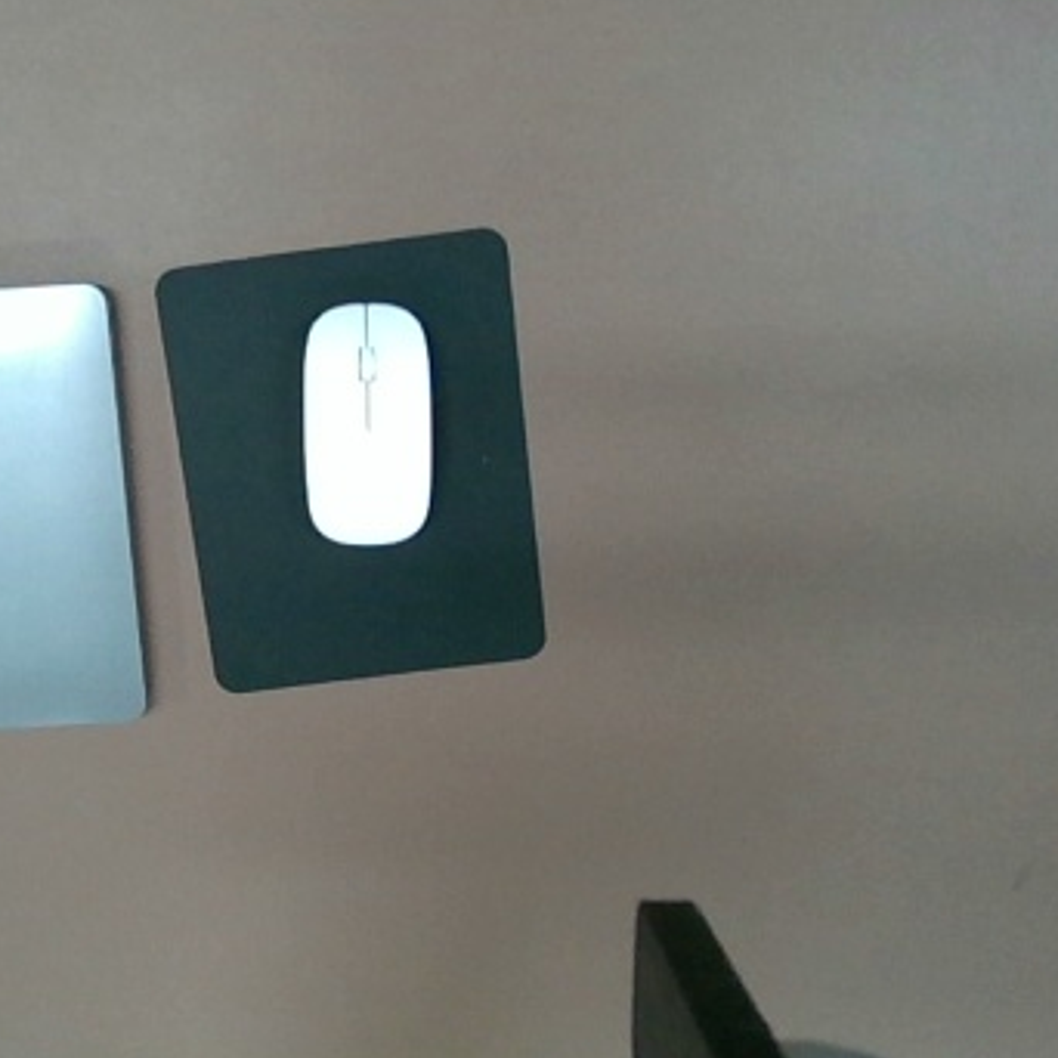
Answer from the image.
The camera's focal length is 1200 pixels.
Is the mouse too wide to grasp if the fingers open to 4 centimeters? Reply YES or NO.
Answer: YES
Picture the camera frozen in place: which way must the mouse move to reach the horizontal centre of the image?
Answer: Right
